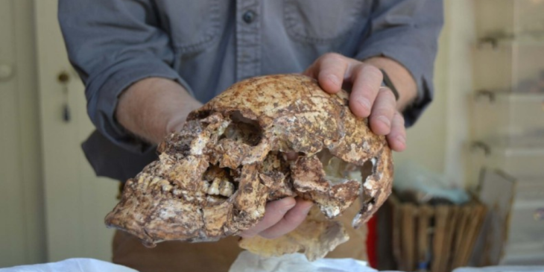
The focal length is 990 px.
The shirt cuff at x=111, y=94 is roughly 92 millimeters across.
The true length of the brown fossil fragment at x=258, y=168, not its pixel size, is 243 millimeters.
